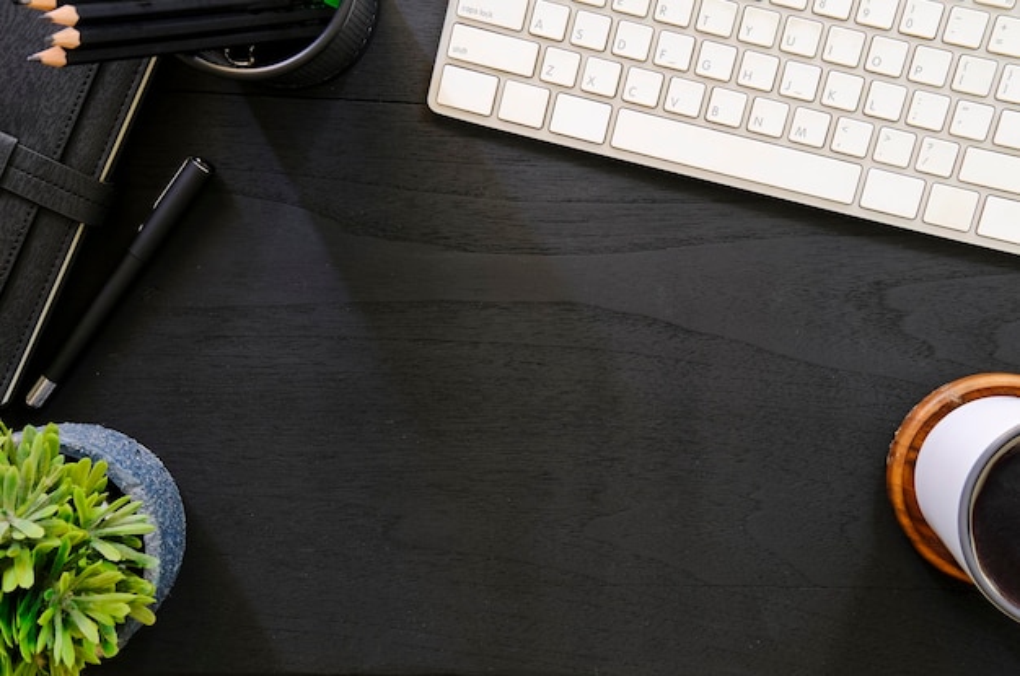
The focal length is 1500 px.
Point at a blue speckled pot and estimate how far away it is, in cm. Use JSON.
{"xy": [142, 489], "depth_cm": 63.9}
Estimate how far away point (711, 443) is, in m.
0.688
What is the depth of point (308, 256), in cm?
69.0
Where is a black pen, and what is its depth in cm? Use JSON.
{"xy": [126, 269], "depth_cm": 68.2}
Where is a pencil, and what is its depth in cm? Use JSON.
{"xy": [175, 44], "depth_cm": 58.7}
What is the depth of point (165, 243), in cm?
68.9
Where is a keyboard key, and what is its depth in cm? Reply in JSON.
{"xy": [738, 155], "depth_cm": 66.6}
